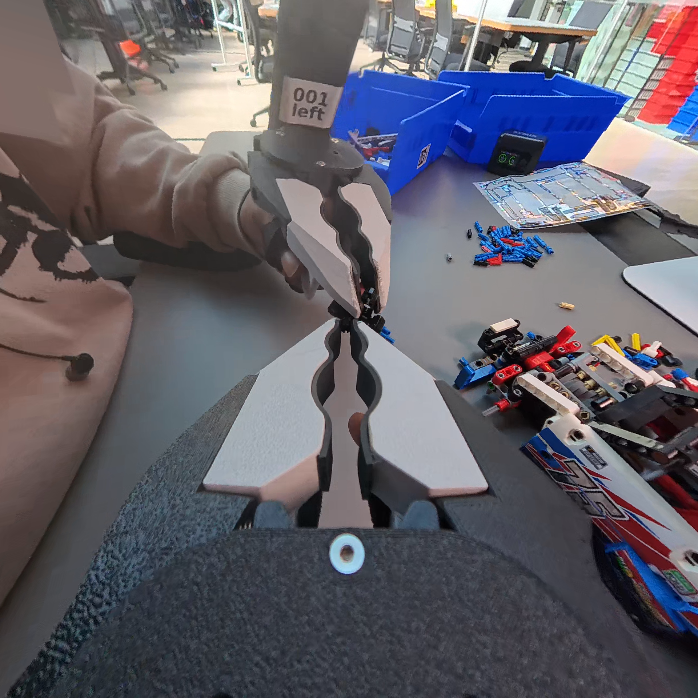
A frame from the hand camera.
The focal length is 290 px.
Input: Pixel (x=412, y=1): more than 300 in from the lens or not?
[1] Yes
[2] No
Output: [2]
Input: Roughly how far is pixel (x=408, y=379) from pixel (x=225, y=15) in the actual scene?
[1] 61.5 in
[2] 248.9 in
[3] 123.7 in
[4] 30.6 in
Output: [2]
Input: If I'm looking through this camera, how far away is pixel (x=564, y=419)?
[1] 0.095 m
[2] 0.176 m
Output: [2]
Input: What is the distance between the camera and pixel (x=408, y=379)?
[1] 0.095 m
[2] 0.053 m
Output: [1]
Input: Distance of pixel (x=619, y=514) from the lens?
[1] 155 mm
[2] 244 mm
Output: [1]
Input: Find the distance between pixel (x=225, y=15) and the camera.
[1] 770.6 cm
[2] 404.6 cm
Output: [2]
